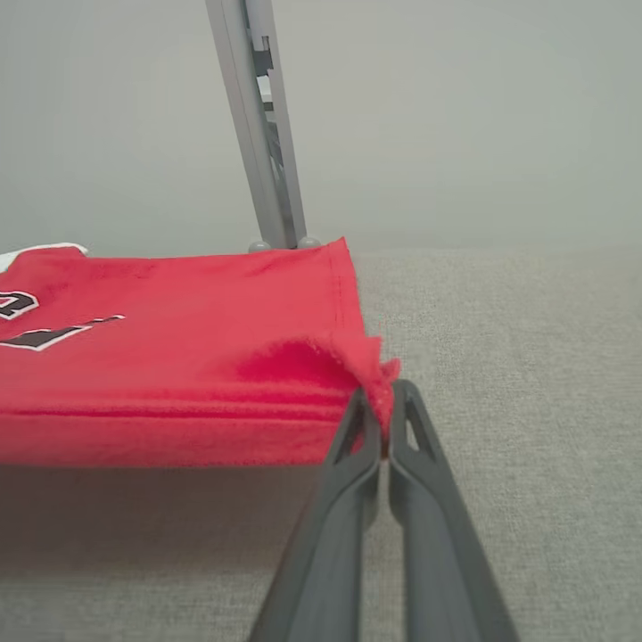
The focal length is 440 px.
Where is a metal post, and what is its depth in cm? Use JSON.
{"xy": [259, 135], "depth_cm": 59.6}
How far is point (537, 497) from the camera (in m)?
0.179
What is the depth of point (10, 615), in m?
0.152
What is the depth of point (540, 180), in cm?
60.1
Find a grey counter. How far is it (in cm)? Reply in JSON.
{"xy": [611, 401], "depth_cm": 21.9}
